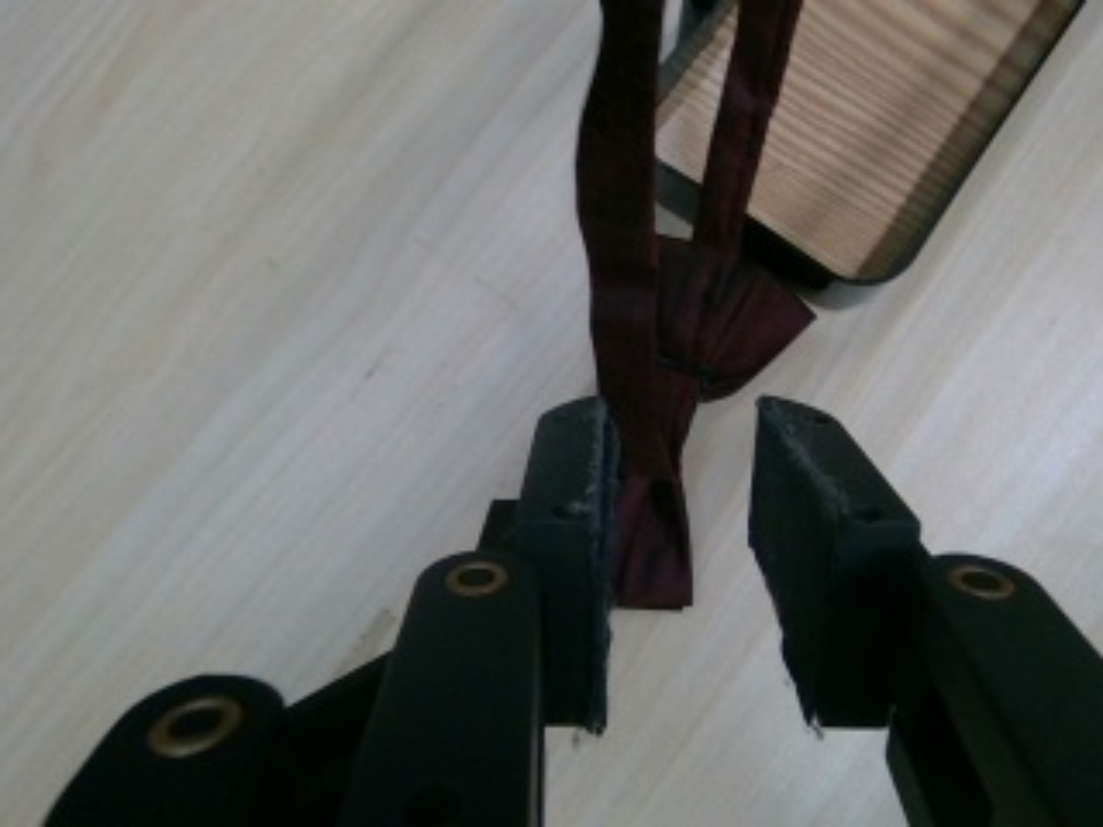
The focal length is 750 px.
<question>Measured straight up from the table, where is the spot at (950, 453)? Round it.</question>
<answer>~0 cm.</answer>
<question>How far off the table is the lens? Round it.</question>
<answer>~25 cm.</answer>
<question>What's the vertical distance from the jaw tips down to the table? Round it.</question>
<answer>~13 cm.</answer>
